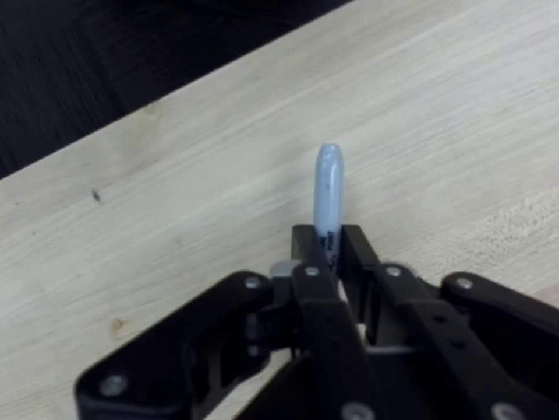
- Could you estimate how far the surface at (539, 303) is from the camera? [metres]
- roughly 0.117 m
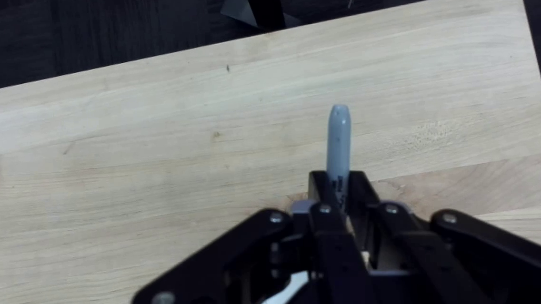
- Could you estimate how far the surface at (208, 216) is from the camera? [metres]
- roughly 0.319 m
